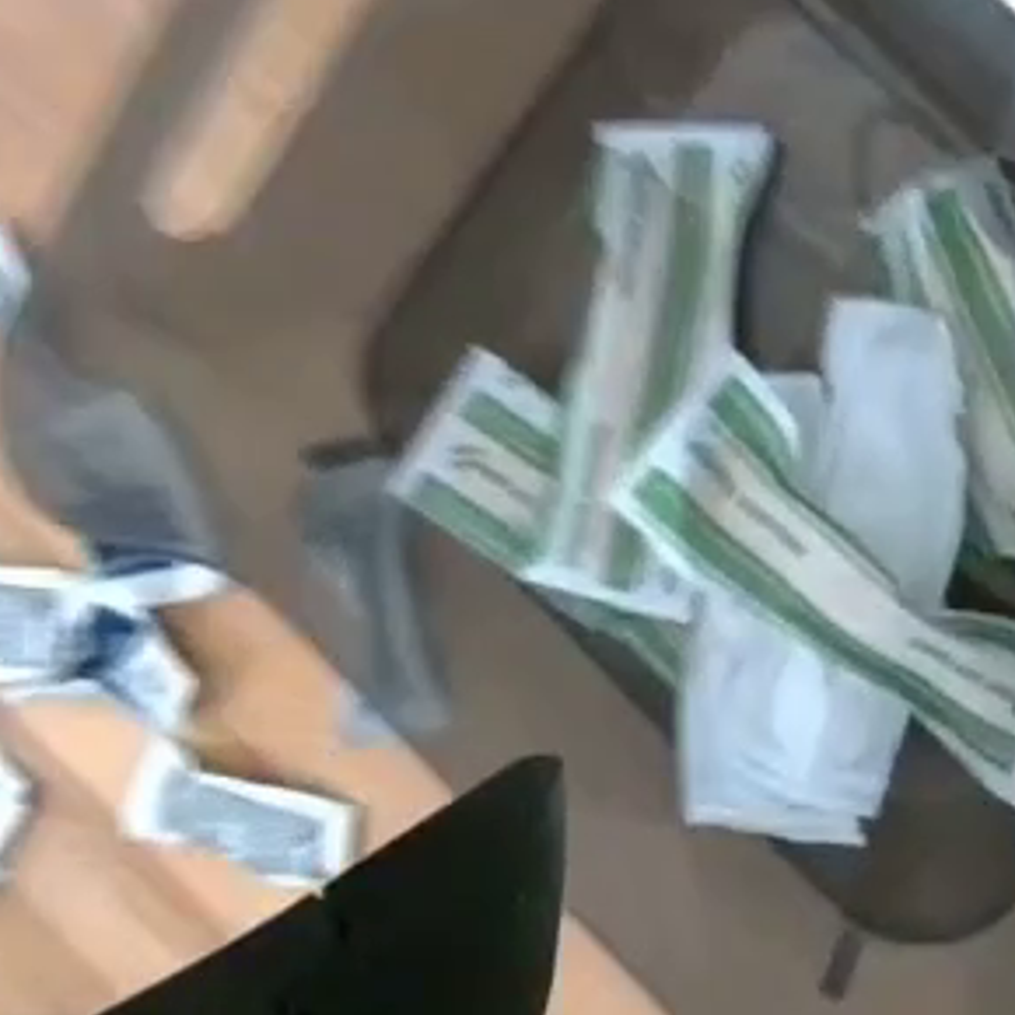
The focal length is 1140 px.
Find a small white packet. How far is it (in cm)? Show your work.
Position in the image: (680, 176)
Edge pixels: (607, 602), (687, 122)
Apparent size = √((687 - 607)² + (602 - 122)²) = 487 px
Actual size ≈ 8.8 cm
Distance = focal length · actual size / apparent size = 1140 · 8.8 / 487 = 20.6 cm
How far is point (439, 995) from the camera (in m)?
0.069
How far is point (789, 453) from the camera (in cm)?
19.5
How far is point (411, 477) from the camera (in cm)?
22.4
